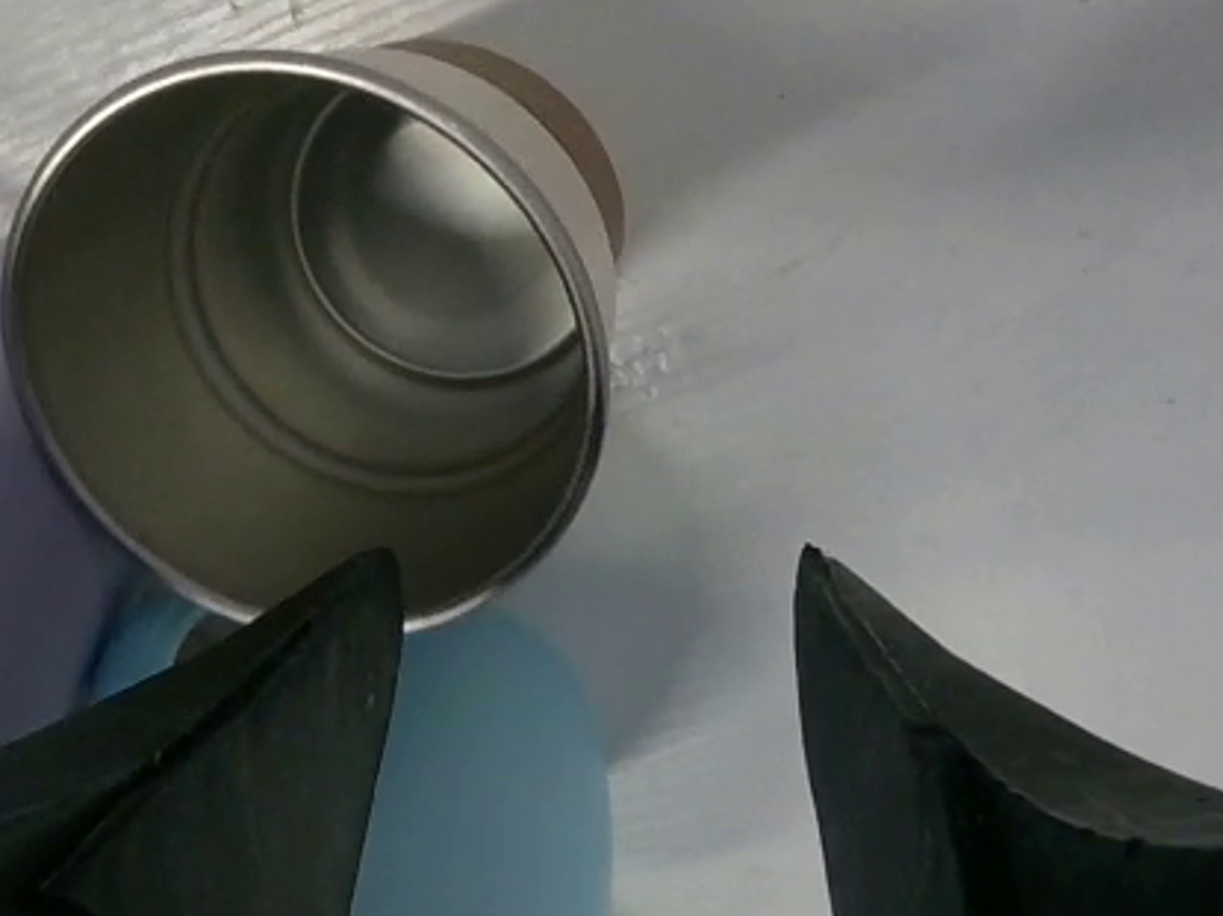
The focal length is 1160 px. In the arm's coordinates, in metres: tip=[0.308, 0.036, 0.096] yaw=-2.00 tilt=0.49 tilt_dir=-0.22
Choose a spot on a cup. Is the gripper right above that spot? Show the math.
Cup: pixel (310, 284)
Spot straight below the gripper: (660, 367)
Offset right in the image ≈ -0.067 m
Offset up in the image ≈ 0.017 m
Image right, in the arm's axes = (cos(yaw), sin(yaw)) = (cos(-2.00), sin(-2.00)) = (-0.416, -0.909)
Image up, in the arm's axes = (-sin(yaw), cos(yaw)) = (0.909, -0.416)
Move = offset right * image right + offset up * image up = -0.067 * (-0.416, -0.909) + 0.017 * (0.909, -0.416) = (0.043, 0.054) m
Target = tip + move = (0.308, 0.036) + (0.043, 0.054) = (0.351, 0.090) m
Length of the move = sqrt(0.043^2 + 0.054^2) = 0.069 m
Lined up (within 0.02 m)? 0.069 >= 0.02, so no
